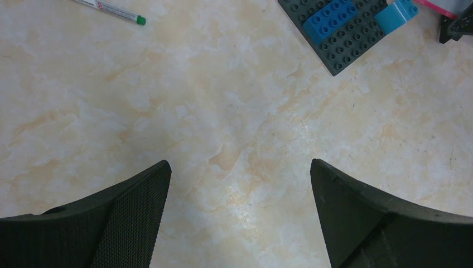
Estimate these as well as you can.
How far ahead, along the approach direction, is the green marker cap @ [140, 19] from the gripper fingers (mm)? 209mm
How far is the blue brick @ [339, 11] in front of your fingers, counting only the gripper's forward direction (mm)? 234mm
How far to the side of the end effector does the green marker cap @ [140, 19] lie (mm)? left 121mm
how much to nudge the hand left or right for the blue brick @ [339, 11]
In mm, please. right 125mm
